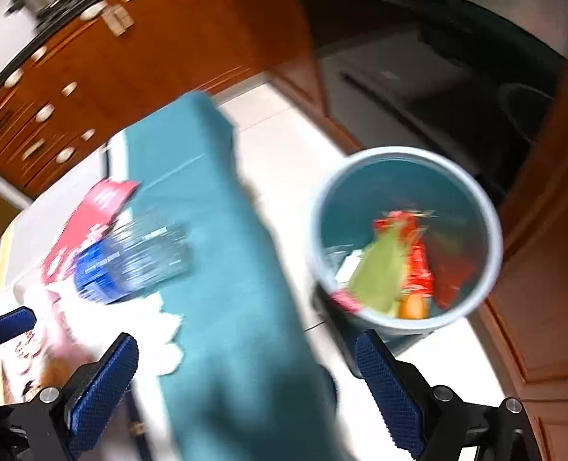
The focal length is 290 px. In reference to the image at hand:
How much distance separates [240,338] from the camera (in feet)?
0.740

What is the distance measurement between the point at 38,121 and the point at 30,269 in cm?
87.0

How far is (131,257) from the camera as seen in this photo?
22.6 cm

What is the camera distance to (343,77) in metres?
0.627

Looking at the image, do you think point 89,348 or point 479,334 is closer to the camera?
point 89,348

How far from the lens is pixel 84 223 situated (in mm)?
323

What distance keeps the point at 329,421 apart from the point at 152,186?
333mm

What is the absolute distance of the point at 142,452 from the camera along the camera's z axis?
0.182 metres

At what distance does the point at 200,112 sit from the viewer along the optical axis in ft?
1.369

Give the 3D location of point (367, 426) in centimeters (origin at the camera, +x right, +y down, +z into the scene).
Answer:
(20.7, 43.3, 52.6)

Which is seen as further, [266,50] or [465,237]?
[266,50]

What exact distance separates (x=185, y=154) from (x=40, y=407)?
35.2cm

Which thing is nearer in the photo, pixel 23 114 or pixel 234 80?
pixel 23 114

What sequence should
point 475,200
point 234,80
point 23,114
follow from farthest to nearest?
1. point 234,80
2. point 23,114
3. point 475,200

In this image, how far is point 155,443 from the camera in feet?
0.612

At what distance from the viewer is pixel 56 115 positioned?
2.686 ft

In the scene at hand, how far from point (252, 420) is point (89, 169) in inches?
18.67

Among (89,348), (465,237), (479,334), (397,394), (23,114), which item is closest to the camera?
(397,394)

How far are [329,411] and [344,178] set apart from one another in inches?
10.64

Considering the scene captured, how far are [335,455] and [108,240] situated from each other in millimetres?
271

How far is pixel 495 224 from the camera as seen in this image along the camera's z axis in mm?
272

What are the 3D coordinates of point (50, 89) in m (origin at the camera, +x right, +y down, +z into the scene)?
(-0.850, -0.575, 0.730)

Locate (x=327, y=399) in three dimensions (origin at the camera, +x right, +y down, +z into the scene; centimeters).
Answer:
(4.1, 14.0, 21.1)
